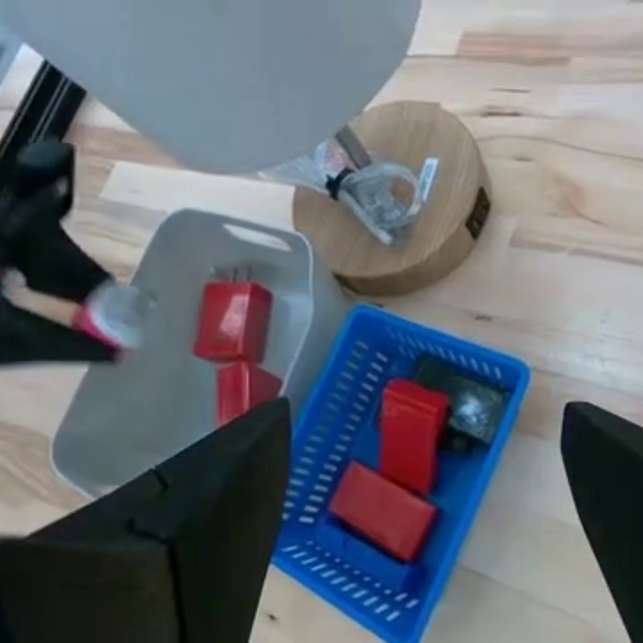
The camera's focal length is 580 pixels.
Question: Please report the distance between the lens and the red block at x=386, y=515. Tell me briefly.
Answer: Roughly 33.7 cm.

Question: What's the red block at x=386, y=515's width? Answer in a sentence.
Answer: I'd estimate 3.3 cm.

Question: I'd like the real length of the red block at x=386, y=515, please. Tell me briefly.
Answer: Probably 6.1 cm.

